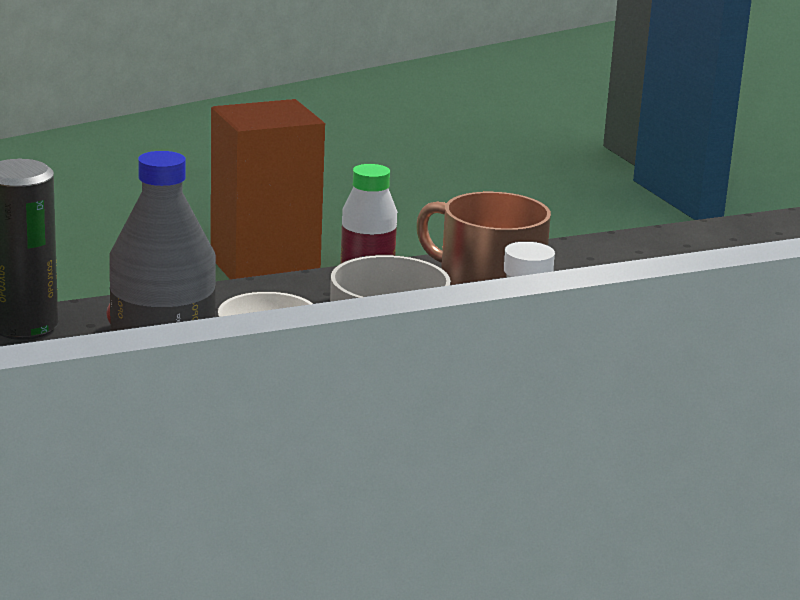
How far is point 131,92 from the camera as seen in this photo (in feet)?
16.121

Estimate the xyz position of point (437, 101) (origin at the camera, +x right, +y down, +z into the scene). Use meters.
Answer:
(0.107, -0.567, 5.171)

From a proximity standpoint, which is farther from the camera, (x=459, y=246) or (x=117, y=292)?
(x=459, y=246)

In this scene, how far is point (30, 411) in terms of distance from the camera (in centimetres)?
70.5

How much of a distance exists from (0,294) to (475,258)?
0.383 m

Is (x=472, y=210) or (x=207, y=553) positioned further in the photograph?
(x=472, y=210)

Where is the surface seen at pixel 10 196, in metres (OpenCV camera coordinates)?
(-0.294, -0.078, 1.364)

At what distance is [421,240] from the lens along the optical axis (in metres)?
1.568

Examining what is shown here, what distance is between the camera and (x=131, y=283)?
3.809ft

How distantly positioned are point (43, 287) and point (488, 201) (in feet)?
1.283

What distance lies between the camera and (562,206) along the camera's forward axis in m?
4.436

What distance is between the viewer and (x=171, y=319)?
3.833 feet

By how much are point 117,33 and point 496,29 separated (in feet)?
4.634

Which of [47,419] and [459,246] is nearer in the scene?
[47,419]

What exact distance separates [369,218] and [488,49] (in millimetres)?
4301

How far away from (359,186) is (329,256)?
2612mm

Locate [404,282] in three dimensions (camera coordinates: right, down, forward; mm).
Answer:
(3, -14, 1405)

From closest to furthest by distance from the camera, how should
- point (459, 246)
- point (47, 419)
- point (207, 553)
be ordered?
point (47, 419)
point (207, 553)
point (459, 246)

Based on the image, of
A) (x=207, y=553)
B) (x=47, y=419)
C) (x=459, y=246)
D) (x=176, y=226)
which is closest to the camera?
(x=47, y=419)

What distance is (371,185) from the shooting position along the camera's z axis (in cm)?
146.0

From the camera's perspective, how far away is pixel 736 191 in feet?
15.077

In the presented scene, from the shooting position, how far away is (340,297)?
1338 mm

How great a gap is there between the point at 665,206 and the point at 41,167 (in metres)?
3.223
